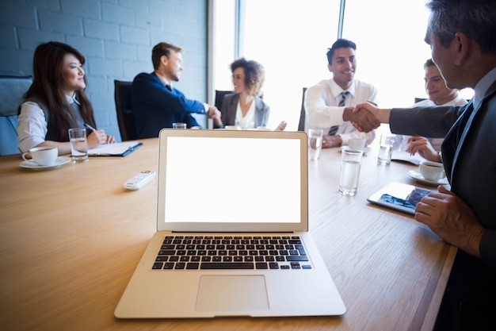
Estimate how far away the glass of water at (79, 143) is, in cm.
123.8
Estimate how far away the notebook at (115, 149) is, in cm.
140.8
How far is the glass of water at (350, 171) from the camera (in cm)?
92.4
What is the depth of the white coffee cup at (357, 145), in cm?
145.9
